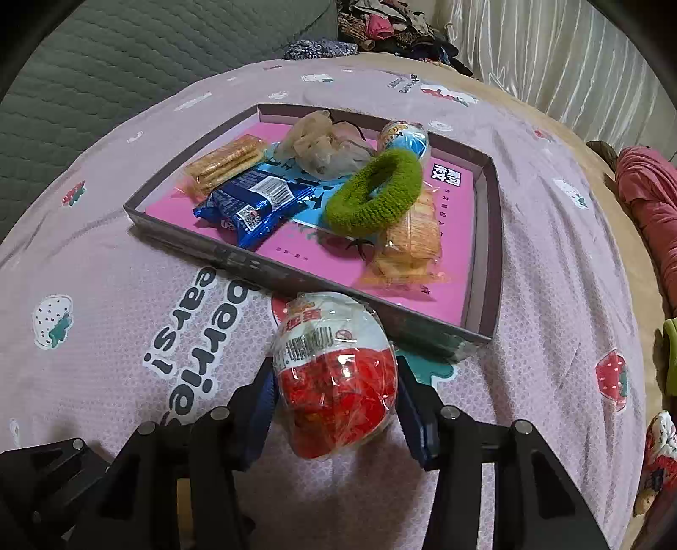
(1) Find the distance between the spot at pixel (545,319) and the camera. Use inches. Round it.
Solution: 6 in.
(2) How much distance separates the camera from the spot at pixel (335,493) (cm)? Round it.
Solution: 10 cm.
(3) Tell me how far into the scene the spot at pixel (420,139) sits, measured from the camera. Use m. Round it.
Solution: 0.18 m.
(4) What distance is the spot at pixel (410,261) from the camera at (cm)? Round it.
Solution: 15 cm.
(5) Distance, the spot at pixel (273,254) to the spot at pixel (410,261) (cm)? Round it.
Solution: 9 cm.
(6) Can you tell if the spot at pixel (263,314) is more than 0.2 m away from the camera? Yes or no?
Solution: No.
